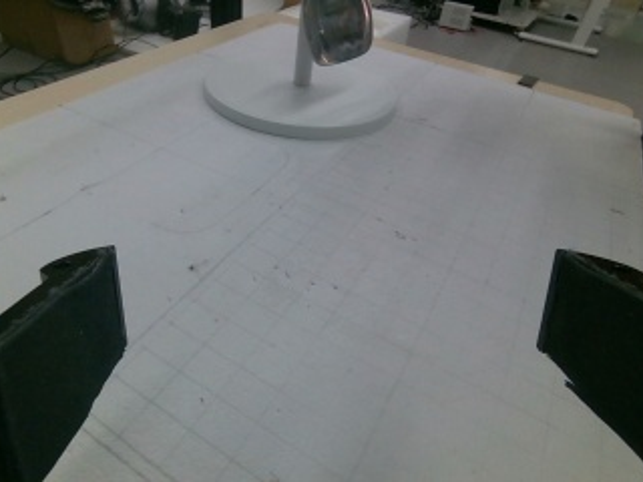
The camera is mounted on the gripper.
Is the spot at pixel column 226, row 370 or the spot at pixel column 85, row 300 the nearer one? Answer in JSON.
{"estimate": "spot at pixel column 85, row 300"}
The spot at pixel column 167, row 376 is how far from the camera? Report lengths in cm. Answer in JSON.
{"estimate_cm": 21.1}
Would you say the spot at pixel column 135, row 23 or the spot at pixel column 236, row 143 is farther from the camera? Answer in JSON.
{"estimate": "spot at pixel column 135, row 23"}
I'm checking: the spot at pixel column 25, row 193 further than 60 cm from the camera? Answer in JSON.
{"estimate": false}
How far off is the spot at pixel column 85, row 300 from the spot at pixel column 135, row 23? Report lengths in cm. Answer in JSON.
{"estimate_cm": 257.6}
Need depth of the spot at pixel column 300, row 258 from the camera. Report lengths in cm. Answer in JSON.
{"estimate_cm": 28.6}
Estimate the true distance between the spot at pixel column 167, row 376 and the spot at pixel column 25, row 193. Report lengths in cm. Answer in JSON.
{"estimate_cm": 19.2}
